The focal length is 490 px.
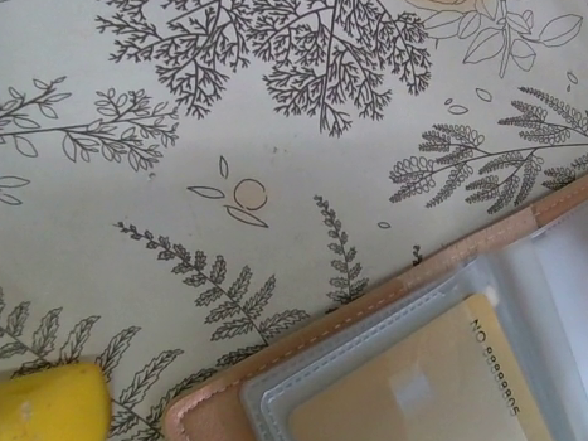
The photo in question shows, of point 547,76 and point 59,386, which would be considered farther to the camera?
point 547,76

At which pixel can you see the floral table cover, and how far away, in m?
(186, 151), 0.110 m

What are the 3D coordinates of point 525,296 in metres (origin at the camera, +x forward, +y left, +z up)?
(0.121, -0.059, -0.019)

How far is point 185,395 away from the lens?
0.099 meters

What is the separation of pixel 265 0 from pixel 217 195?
5.0 cm

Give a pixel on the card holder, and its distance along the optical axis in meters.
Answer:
(348,320), 0.110 meters

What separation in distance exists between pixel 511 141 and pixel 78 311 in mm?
116

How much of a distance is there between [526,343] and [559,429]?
0.022 metres

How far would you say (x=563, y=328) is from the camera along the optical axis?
123 mm

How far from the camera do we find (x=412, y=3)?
0.129m

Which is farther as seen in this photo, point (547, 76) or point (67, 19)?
point (547, 76)

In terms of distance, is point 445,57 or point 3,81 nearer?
point 3,81

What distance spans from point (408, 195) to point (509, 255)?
30 mm

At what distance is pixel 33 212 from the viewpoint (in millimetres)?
101

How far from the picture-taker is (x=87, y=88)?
106 millimetres

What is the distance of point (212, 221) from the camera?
0.361 feet

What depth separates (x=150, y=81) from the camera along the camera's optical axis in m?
0.110

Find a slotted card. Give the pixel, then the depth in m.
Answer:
(424, 413), 0.107 m

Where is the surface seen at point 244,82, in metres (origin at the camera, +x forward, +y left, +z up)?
(0.115, 0.011, 0.032)

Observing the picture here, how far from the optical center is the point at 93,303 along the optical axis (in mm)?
103
